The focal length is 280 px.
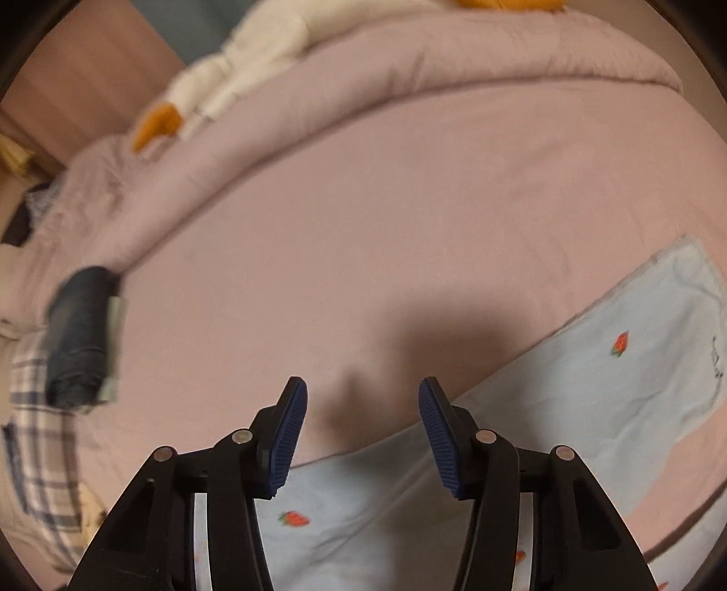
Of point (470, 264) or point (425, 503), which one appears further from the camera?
point (470, 264)

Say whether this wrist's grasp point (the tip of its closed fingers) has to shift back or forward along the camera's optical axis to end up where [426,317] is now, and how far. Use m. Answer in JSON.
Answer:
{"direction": "forward", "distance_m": 0.034}

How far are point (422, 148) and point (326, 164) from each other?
0.311ft

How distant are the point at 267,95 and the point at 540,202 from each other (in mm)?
309

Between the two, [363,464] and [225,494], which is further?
[363,464]

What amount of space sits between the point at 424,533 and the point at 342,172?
28.3cm

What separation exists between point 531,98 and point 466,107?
3.17 inches

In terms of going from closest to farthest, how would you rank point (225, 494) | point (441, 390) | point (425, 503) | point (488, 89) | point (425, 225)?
point (225, 494)
point (441, 390)
point (425, 503)
point (425, 225)
point (488, 89)

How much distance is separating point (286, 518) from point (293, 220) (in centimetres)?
23.5

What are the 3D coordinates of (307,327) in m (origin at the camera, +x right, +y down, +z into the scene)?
(-0.038, 0.011, 0.189)

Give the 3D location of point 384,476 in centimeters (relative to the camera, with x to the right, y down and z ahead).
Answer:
(1.2, 9.2, 13.8)

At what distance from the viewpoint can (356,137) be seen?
0.819 ft

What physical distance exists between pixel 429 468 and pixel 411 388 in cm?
4.7

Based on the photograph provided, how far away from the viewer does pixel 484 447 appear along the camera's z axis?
0.07 m

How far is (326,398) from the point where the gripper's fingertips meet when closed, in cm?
4.7

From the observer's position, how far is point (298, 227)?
22.8 centimetres

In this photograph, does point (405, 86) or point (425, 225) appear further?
point (405, 86)

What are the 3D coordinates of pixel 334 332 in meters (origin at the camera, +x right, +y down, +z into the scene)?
(-0.018, 0.013, 0.181)

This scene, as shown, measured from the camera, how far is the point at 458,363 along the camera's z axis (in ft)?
0.48

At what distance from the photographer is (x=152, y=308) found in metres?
0.28

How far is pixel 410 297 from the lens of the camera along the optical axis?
0.17m

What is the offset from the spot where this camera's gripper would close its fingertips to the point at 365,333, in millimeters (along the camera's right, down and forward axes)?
(1, -23, 44)

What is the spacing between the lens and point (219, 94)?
0.939 feet

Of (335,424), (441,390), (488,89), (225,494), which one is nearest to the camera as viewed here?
(225,494)

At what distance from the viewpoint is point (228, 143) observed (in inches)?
10.01

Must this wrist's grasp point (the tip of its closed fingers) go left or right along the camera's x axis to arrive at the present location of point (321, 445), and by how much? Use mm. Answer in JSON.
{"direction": "left", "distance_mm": 27}

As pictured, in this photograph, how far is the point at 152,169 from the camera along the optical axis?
32.5 cm
